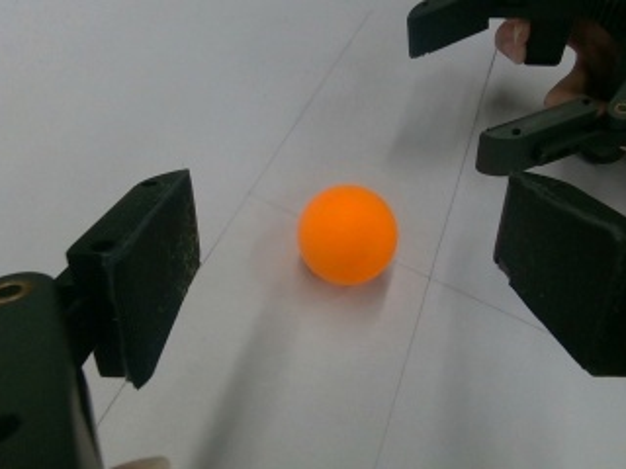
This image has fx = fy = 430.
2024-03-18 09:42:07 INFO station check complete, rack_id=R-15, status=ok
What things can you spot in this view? Orange ball, black gripper parts, fingers, pale surface
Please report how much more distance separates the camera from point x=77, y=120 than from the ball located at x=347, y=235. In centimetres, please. 4.8 centimetres.
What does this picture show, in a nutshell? It shows an orange ball on a pale, lined surface between black gripper jaws.
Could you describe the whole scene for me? A bright orange ball rests on a pale surface marked with thin lines. Black gripper jaws reach in from the left and right edges. More black gripper-like parts are at the top right, with someone's fingers beside them.
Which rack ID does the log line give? The rack ID in the log line is R-15.
